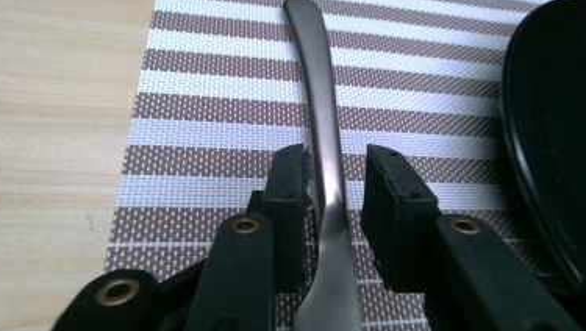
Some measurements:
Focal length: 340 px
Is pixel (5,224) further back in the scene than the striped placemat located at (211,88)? nope
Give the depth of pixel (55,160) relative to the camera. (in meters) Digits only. 0.114
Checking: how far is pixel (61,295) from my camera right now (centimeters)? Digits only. 9.8
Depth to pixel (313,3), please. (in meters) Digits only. 0.158
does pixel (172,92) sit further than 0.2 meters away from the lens nope
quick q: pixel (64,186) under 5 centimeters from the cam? nope
